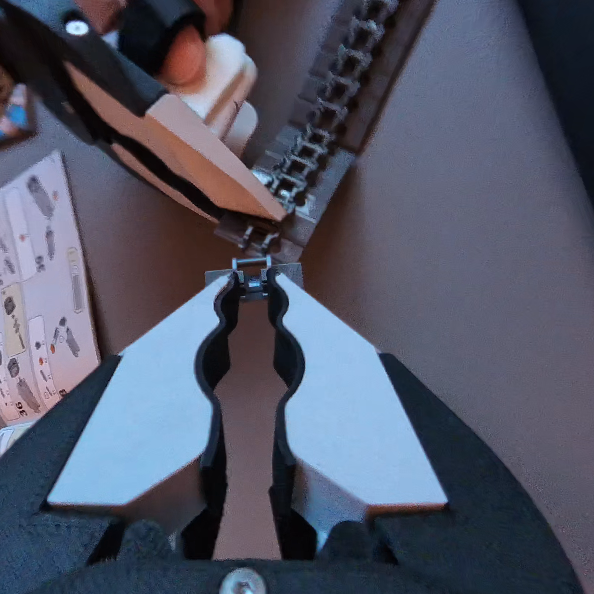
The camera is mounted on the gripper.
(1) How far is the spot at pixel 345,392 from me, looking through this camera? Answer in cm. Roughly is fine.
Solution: 9
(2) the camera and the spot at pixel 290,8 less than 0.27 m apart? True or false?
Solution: True
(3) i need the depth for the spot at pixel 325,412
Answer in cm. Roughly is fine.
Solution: 8
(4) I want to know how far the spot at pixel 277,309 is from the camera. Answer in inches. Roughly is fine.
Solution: 5
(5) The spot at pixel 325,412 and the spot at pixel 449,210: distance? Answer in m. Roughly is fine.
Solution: 0.14
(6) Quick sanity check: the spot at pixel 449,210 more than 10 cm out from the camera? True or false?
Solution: True
